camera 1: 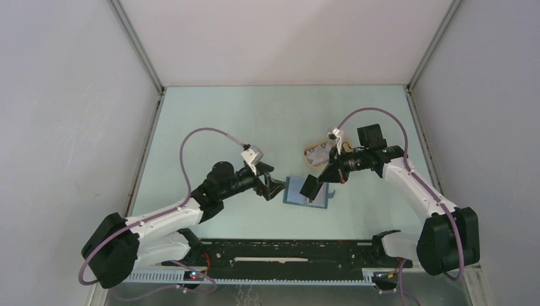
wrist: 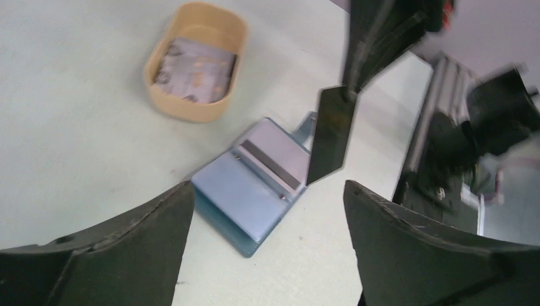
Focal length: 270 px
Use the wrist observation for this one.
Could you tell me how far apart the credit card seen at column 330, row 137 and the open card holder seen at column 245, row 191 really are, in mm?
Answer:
roughly 127 millimetres
